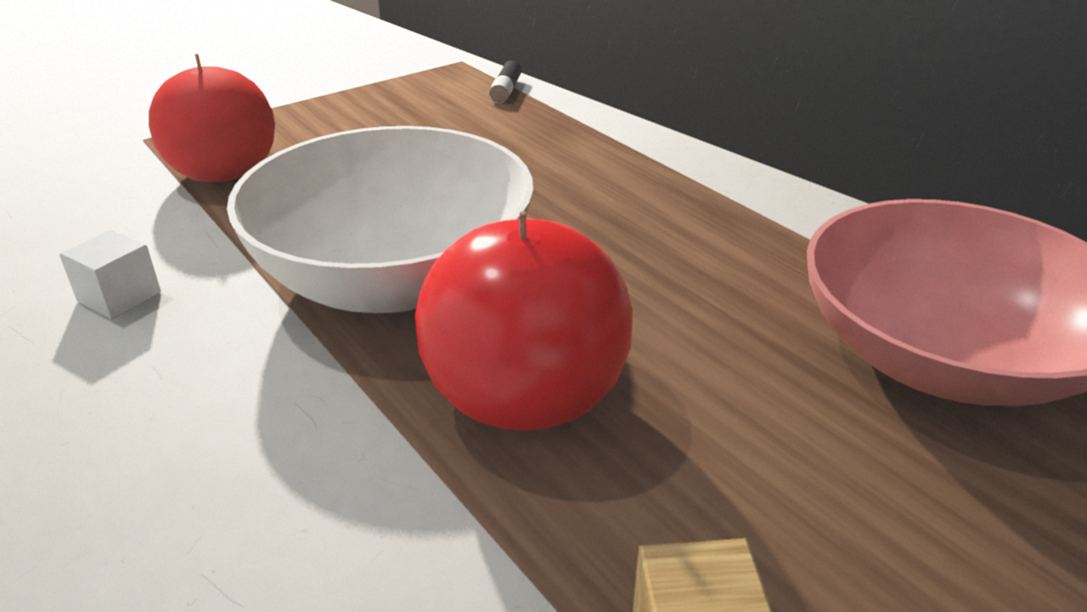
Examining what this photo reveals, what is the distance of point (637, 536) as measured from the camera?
0.302m

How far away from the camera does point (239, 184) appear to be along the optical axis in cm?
41.3

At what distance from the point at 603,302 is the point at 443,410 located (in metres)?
0.089

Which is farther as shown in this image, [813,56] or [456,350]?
[813,56]

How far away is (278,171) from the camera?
439 millimetres

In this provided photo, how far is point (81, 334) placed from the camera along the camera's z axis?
0.400 meters

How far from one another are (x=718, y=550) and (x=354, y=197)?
0.290m

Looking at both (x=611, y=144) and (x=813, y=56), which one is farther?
(x=813, y=56)

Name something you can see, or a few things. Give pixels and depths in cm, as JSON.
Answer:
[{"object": "block", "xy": [110, 273], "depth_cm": 40.0}, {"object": "battery", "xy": [505, 82], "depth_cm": 61.9}]

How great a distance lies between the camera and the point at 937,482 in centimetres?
32.2

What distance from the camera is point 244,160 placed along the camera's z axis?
0.499 m

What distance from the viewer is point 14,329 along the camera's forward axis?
403 millimetres

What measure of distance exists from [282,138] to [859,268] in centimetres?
37.0

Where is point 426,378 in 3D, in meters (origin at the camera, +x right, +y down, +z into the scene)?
(-0.050, 0.031, 0.372)

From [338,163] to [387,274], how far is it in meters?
0.131

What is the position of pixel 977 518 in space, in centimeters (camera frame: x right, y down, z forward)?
(15.3, 7.5, 30.8)

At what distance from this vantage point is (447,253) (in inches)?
12.77

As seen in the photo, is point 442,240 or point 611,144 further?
point 611,144
